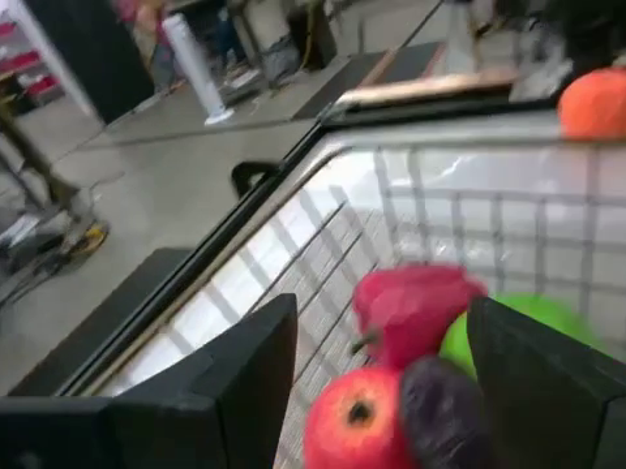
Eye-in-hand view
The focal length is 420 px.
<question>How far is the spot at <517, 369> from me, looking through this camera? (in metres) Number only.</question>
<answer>0.078</answer>
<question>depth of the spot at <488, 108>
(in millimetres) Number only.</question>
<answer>538</answer>
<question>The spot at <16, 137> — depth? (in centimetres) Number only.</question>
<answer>279.7</answer>
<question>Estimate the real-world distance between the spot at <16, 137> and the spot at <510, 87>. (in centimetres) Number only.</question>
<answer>311.9</answer>
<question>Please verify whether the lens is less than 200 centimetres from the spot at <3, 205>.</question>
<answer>no</answer>
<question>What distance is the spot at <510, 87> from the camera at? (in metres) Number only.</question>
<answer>0.557</answer>
